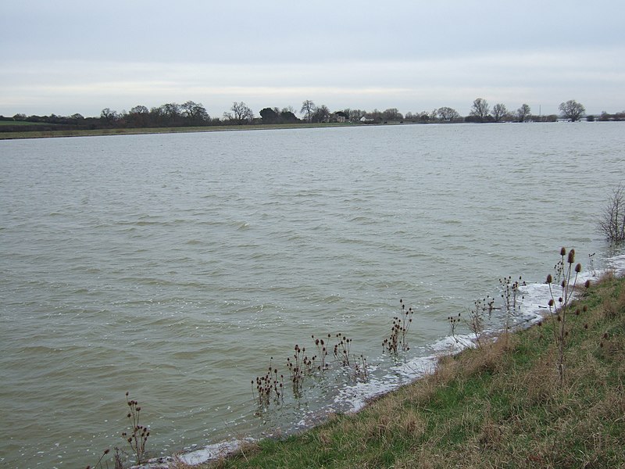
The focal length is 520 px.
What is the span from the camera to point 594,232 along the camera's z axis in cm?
1686

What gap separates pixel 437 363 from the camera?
26.3 feet

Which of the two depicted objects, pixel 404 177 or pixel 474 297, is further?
pixel 404 177

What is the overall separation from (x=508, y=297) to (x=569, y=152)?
46.0m

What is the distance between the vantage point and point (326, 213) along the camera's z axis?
22.1 metres

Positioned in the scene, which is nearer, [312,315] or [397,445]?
[397,445]

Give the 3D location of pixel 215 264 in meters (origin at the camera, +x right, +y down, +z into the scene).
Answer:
(-2.73, 0.84, 14.62)

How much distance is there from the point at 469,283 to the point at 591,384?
6844 millimetres

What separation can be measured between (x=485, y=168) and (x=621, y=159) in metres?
12.0

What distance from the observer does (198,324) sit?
34.1ft

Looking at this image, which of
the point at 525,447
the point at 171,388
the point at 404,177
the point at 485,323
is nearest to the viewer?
the point at 525,447

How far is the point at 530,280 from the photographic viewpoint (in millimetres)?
12234

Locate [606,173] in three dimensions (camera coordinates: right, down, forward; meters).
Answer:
(18.07, -3.72, 32.00)

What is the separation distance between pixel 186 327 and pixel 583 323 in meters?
7.02

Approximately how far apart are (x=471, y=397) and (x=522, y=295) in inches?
233

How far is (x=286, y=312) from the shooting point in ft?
35.8

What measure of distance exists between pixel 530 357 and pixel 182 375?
5.26 m

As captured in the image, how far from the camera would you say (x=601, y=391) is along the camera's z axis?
5254mm

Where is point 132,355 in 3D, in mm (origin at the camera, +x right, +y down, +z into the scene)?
(-3160, 2118, 9141)

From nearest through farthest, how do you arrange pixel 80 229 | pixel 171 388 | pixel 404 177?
pixel 171 388
pixel 80 229
pixel 404 177

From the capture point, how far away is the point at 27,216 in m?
23.2

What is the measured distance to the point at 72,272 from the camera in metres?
14.0

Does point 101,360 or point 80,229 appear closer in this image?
point 101,360
